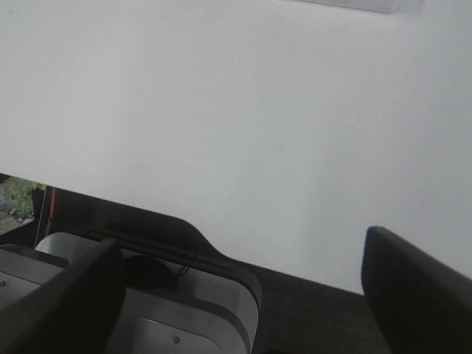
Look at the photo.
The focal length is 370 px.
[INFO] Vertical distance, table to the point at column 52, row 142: 0.0 cm
